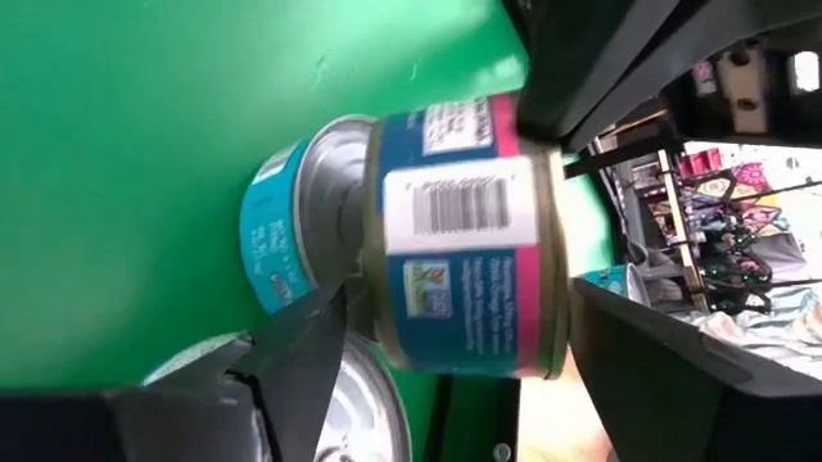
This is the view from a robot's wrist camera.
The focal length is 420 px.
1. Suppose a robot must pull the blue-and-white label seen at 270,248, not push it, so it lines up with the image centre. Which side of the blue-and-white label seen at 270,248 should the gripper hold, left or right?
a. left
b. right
b
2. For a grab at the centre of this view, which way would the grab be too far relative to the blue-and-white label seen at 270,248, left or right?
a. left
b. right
b
